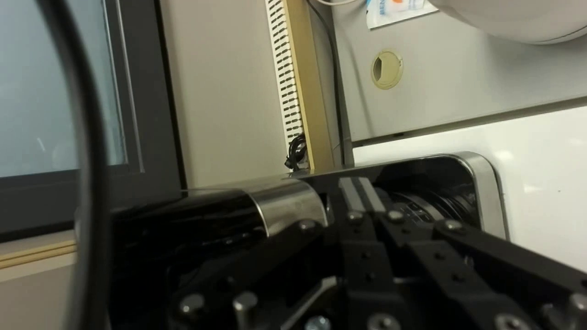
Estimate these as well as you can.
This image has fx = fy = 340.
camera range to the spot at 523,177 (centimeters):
34.2
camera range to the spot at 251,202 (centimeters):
20.3
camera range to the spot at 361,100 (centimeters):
65.4
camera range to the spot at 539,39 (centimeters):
38.8
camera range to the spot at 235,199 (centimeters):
20.3
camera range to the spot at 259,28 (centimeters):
66.4
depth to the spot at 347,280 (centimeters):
9.1
